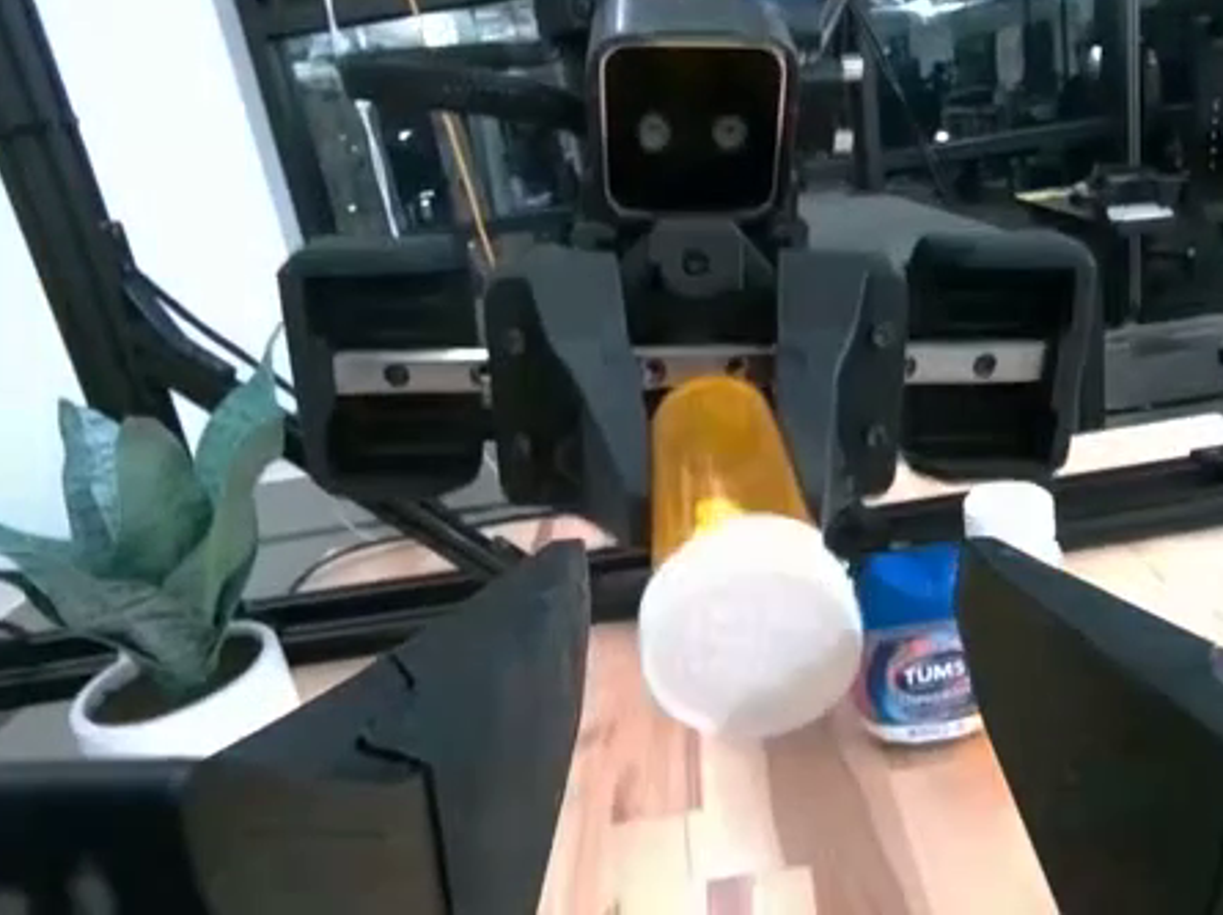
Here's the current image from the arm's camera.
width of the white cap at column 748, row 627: 2.7 cm.
